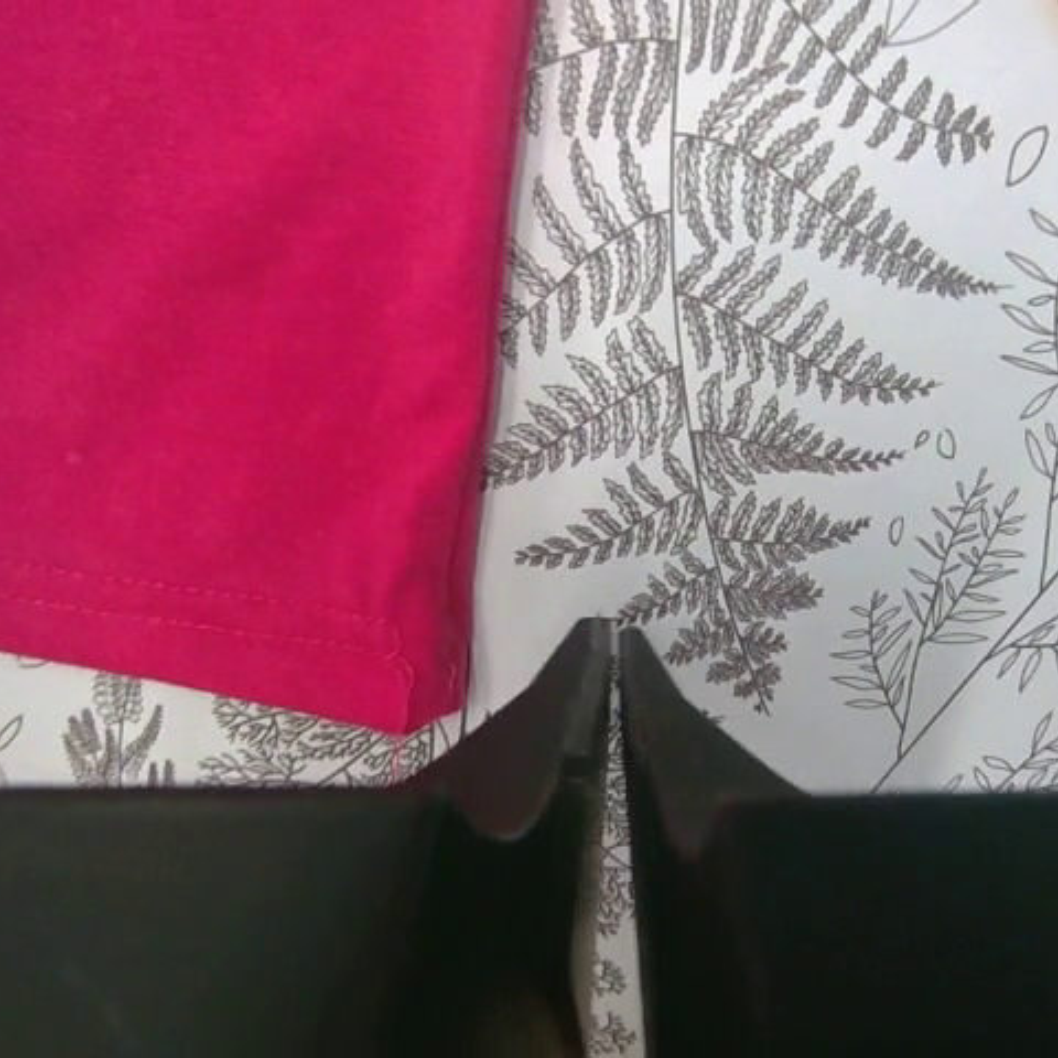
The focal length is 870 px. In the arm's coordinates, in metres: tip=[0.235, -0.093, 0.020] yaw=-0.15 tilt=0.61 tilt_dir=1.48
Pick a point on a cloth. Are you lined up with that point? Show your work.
Cloth: pixel (221, 214)
Where the gripper would land if it went straight down: (611, 625)
Error right in the picture ≈ -0.063 m
Error up in the picture ≈ 0.070 m
Picture right, in the arm's axes = (cos(yaw), sin(yaw)) = (cos(-0.15), sin(-0.15)) = (0.989, -0.149)
Picture up, in the arm's axes = (-sin(yaw), cos(yaw)) = (0.149, 0.989)
Move = error right × picture right + error up × picture up = -0.063 × (0.989, -0.149) + 0.070 × (0.149, 0.989) = (-0.052, 0.079) m
Goal = tip + move = (0.235, -0.093) + (-0.052, 0.079) = (0.183, -0.014) m
Distance to move = √((-0.052)² + 0.079²) = 0.095 m
Lined up (within 0.02 m)? 0.095 ≥ 0.02, so no
